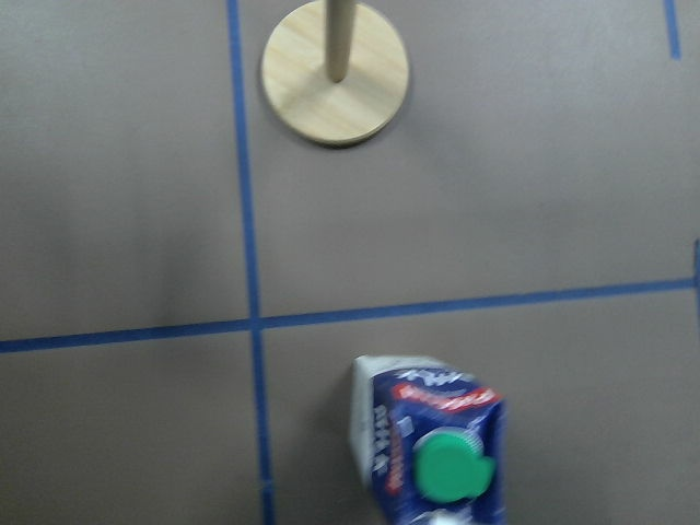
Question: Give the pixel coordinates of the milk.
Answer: (431, 439)

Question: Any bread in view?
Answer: no

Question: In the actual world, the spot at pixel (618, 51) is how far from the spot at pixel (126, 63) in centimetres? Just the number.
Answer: 44.0

